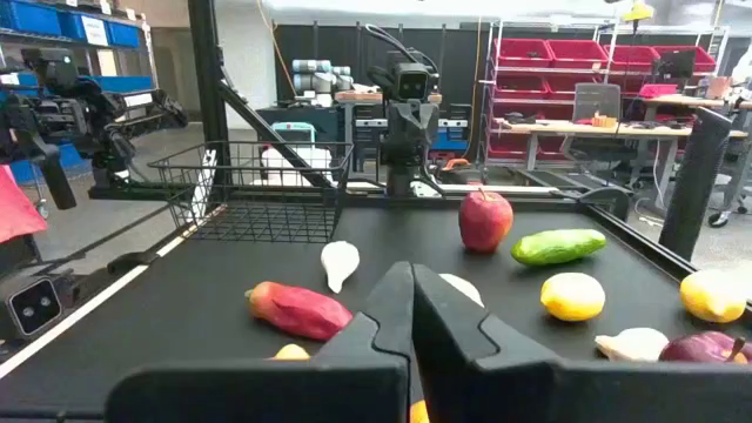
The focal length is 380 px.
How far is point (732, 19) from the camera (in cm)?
347.4
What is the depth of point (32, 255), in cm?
242.3
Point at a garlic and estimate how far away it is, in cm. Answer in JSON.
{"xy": [341, 257], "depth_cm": 48.1}
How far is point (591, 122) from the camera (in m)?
3.305
